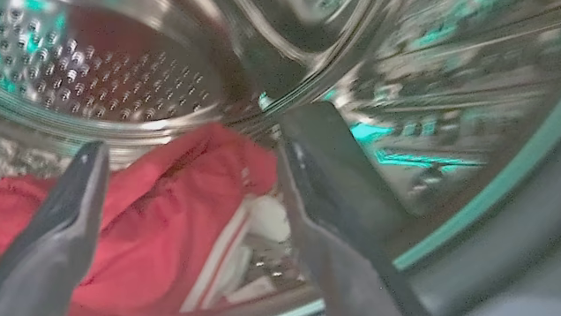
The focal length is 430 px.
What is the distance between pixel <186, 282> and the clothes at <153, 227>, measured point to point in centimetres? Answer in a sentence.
Pixel <186, 282> and the clothes at <153, 227> are 4.0 cm apart.

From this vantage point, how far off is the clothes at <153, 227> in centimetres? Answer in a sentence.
From the viewpoint of this photo, the clothes at <153, 227> are 27.5 cm away.

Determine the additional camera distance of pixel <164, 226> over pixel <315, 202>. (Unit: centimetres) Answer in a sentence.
The extra depth of pixel <164, 226> over pixel <315, 202> is 19.0 cm.

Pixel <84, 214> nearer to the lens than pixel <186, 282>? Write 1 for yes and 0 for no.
1

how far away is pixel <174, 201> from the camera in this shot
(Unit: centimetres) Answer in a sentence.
From where the picture was taken, pixel <174, 201> is about 29.0 cm away.

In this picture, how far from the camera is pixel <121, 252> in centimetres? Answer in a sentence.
Pixel <121, 252> is at a depth of 25.5 cm.

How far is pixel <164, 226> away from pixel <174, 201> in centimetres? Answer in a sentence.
The segment joining pixel <164, 226> and pixel <174, 201> has a length of 2.0 cm.

